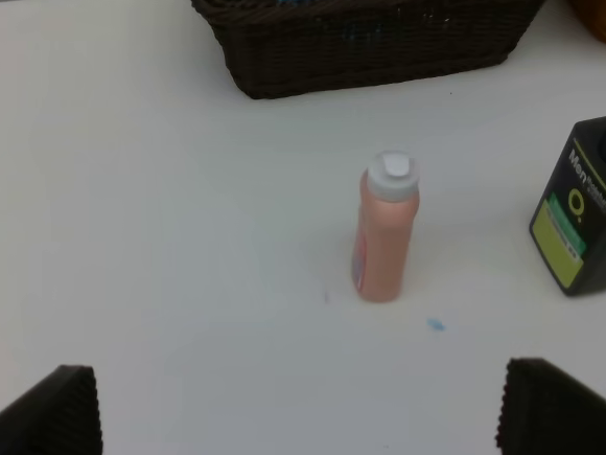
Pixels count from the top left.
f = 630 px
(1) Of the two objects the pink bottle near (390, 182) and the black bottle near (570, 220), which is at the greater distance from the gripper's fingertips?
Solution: the black bottle
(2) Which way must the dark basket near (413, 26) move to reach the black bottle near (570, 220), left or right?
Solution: right
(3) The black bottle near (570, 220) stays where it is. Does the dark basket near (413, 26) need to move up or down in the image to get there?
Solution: down
